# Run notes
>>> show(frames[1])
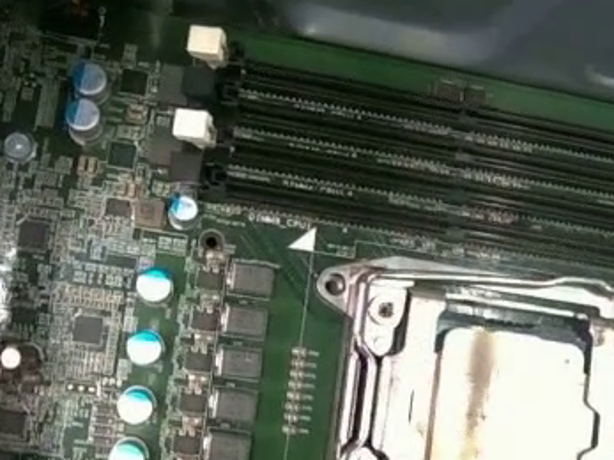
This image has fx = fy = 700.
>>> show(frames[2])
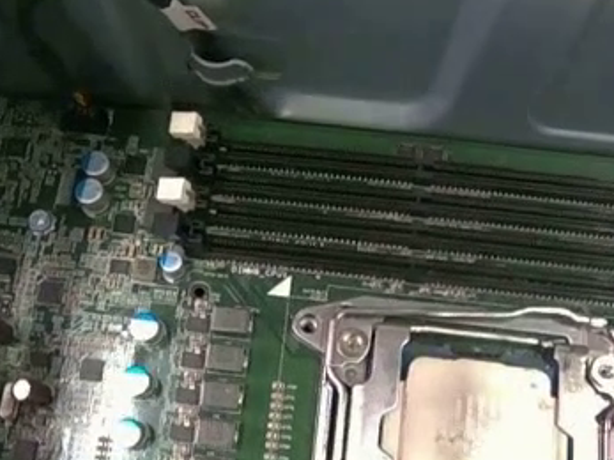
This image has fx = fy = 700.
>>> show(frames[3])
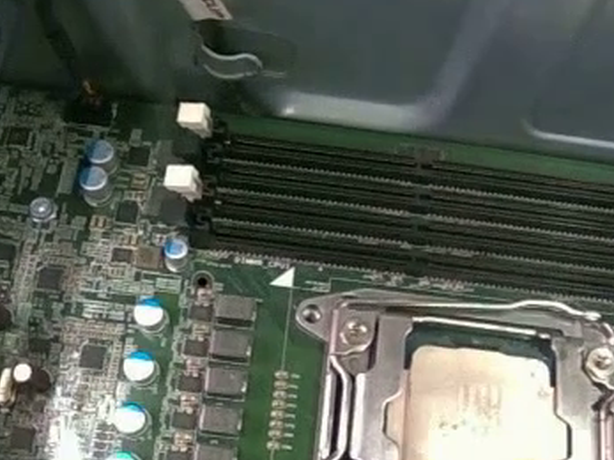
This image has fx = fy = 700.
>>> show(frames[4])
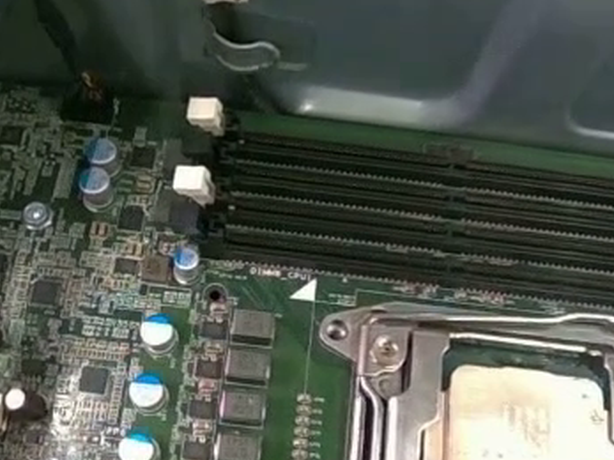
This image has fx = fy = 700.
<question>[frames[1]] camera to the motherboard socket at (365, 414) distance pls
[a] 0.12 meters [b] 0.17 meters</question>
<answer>[b] 0.17 meters</answer>
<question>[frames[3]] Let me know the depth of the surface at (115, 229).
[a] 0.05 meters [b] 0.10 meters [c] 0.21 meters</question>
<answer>[c] 0.21 meters</answer>
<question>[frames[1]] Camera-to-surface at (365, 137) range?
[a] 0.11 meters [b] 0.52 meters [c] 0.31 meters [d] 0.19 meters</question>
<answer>[d] 0.19 meters</answer>
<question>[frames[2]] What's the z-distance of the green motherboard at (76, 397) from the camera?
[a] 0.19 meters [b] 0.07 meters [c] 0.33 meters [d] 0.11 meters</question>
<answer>[a] 0.19 meters</answer>
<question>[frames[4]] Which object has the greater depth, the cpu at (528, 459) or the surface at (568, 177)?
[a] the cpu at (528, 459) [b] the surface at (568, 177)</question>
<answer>[b] the surface at (568, 177)</answer>
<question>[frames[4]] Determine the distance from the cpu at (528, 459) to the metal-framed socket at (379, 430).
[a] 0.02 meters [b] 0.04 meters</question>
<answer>[b] 0.04 meters</answer>
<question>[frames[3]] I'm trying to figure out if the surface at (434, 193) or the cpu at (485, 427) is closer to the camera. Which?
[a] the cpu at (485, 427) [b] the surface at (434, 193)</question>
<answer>[a] the cpu at (485, 427)</answer>
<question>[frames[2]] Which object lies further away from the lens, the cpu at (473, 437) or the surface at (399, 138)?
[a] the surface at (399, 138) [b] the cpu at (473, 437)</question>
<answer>[a] the surface at (399, 138)</answer>
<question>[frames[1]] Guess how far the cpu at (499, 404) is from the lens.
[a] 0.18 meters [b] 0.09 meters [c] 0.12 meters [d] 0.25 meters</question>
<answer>[a] 0.18 meters</answer>
